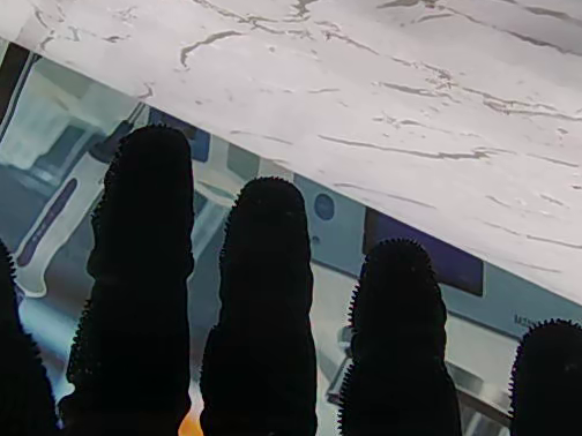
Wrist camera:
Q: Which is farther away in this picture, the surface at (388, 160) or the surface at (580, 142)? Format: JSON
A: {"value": "surface at (388, 160)"}
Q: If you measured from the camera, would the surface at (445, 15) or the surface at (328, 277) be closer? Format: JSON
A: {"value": "surface at (445, 15)"}
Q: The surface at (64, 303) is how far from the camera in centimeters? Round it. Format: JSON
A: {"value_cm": 72}
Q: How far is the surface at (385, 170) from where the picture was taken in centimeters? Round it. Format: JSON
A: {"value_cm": 35}
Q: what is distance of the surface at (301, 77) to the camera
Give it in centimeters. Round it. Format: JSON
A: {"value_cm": 25}
